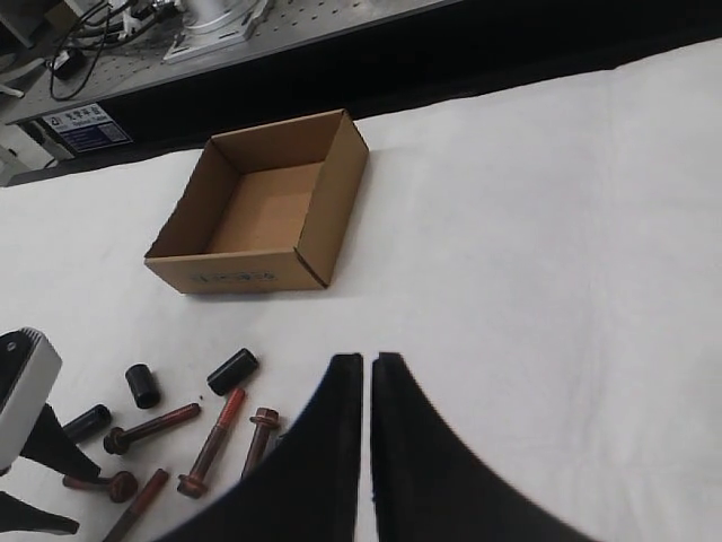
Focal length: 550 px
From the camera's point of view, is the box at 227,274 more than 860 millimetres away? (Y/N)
N
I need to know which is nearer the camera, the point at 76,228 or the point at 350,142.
The point at 350,142
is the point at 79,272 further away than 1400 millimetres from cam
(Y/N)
N
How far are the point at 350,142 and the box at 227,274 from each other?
153 millimetres
